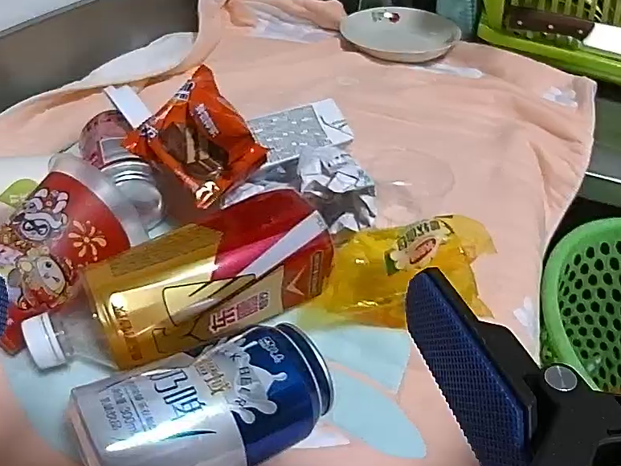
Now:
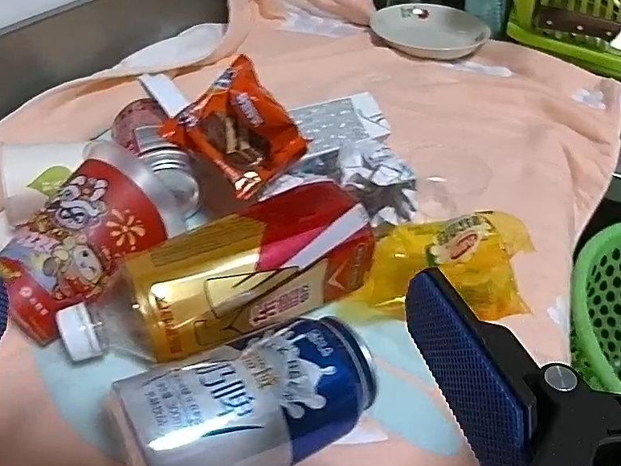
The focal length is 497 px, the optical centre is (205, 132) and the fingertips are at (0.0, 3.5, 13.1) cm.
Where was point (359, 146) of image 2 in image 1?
[319, 153]
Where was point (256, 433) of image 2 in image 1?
[209, 438]
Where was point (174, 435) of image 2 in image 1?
[129, 440]
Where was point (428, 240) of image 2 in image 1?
[388, 245]
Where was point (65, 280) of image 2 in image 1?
[29, 290]
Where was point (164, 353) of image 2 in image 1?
[125, 361]
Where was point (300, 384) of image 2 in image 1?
[252, 390]
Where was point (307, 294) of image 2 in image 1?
[266, 301]
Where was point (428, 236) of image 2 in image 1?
[388, 241]
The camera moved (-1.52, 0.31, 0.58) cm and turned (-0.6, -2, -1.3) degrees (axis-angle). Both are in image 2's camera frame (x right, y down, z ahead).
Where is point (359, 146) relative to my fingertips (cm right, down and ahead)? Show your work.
Same point in image 1: (319, 153)
Lens distortion: too large to triangulate
Depth by eye ≈ 31.9 cm
Right of the camera ≈ 10.2 cm
Down from the camera ≈ 0.9 cm
From the fingertips = (right, down, depth) − fingertips = (10.2, 0.9, 31.9) − (0.0, 3.5, 13.1) = (10.2, -2.6, 18.8) cm
Between the fingers? no
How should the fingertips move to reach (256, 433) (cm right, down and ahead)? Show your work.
Same point in image 1: (209, 438)
Lens distortion: too large to triangulate
Depth by eye ≈ 16.8 cm
Right of the camera ≈ 2.0 cm
Down from the camera ≈ 11.8 cm
From the fingertips = (right, down, depth) − fingertips = (2.0, 11.8, 16.8) − (0.0, 3.5, 13.1) = (2.0, 8.3, 3.7) cm
Between the fingers? no
